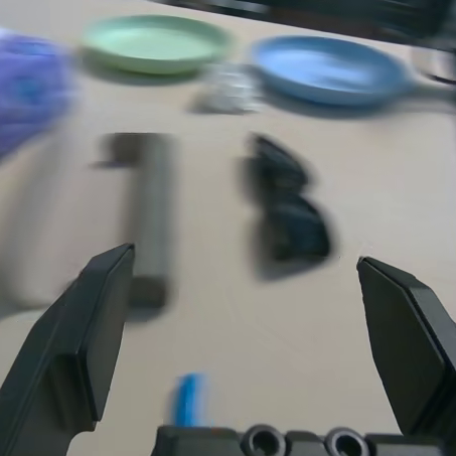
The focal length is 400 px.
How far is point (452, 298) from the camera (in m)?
0.253
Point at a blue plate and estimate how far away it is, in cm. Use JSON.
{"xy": [317, 69], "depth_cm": 53.2}
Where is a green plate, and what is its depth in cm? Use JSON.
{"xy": [149, 44], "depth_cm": 53.9}
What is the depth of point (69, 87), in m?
0.383
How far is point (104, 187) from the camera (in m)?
0.312
